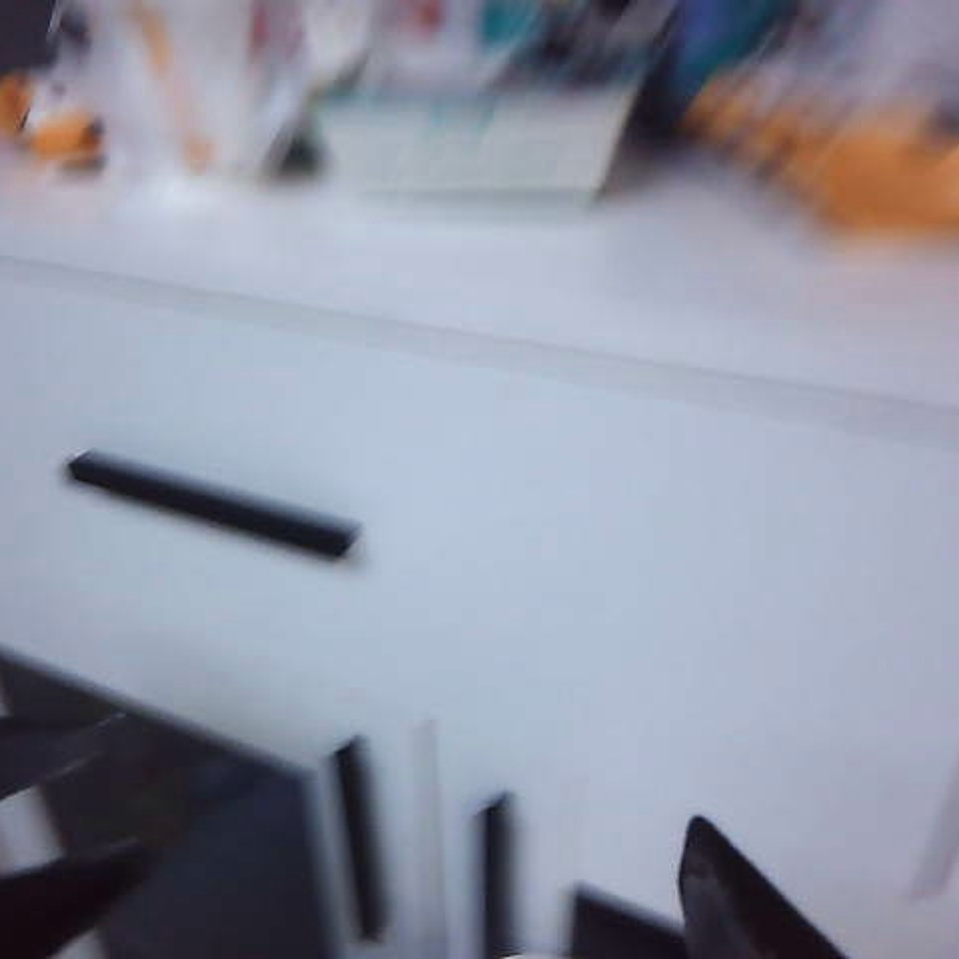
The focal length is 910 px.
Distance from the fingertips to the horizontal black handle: 301 mm.
